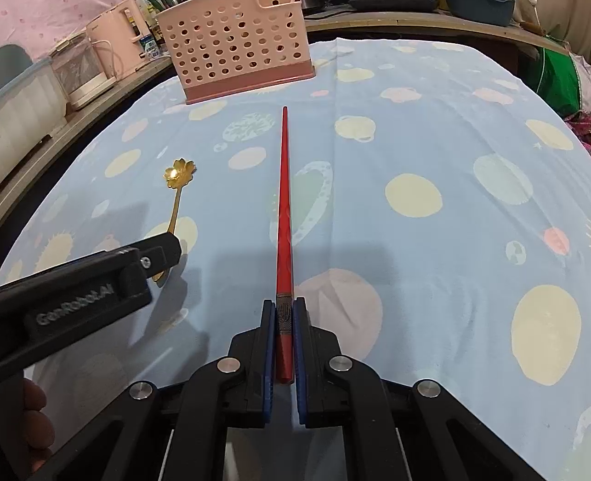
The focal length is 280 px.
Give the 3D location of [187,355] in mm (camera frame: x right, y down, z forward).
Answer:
(-50, 54, 120)

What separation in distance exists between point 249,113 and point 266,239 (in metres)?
0.175

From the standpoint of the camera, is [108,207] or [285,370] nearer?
[285,370]

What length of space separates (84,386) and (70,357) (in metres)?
0.028

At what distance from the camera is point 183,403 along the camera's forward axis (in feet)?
0.187

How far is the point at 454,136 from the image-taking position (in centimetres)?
18.4

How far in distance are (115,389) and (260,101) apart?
0.968 ft

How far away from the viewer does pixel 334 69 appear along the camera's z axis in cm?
32.6

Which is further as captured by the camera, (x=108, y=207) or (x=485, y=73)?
(x=485, y=73)

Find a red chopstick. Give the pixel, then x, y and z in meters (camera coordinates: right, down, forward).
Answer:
[283, 205], at (-0.007, -0.020, 0.165)

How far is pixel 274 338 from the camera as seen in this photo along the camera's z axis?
0.094 metres

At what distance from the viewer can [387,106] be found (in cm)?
22.9

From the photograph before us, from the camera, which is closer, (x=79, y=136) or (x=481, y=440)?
(x=481, y=440)

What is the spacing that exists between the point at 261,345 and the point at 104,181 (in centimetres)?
28.5

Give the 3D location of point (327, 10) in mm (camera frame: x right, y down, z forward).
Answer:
(125, -830, 781)

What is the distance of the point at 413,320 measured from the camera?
11.0 cm

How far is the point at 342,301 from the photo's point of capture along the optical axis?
12.3cm

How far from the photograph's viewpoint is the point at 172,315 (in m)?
0.136
